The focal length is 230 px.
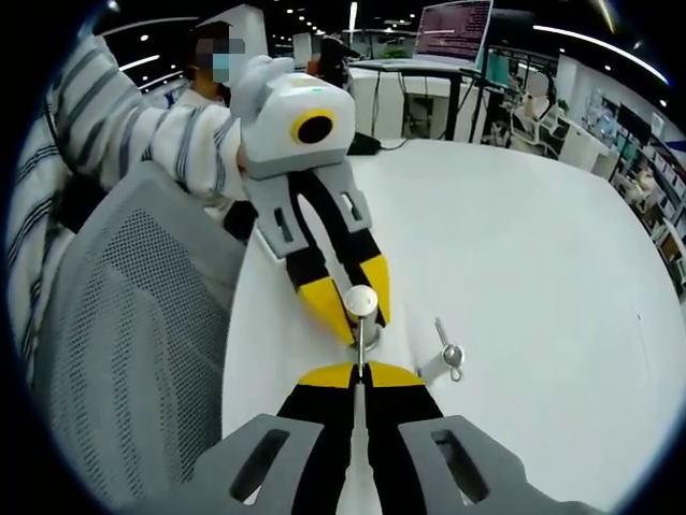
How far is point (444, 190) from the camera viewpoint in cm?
29.3

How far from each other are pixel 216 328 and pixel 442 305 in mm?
214

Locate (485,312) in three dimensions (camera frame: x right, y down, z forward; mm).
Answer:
(130, 50, 175)

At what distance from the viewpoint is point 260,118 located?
0.347ft

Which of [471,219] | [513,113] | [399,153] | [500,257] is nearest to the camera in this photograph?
[500,257]

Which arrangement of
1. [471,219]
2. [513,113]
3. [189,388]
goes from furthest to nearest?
[513,113] → [471,219] → [189,388]

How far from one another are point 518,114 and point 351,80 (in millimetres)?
1567

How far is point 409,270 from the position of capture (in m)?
0.213

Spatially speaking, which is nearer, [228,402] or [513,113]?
[228,402]

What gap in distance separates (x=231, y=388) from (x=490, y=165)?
515mm

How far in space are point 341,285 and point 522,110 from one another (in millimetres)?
2356

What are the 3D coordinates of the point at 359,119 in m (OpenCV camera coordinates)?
(0.134, -1.219, 1.754)

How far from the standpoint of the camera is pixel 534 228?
0.776 feet

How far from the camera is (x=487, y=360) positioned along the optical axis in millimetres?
147

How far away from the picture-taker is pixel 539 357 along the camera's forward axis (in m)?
0.136

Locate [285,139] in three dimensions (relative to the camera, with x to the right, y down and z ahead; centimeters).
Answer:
(-3.5, -7.0, 12.0)

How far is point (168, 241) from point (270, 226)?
0.394ft

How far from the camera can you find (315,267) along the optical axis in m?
0.139

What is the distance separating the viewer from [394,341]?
0.170 meters

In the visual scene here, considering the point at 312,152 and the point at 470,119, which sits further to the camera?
the point at 470,119

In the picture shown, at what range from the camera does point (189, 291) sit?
178 millimetres

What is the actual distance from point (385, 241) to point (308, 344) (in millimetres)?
132
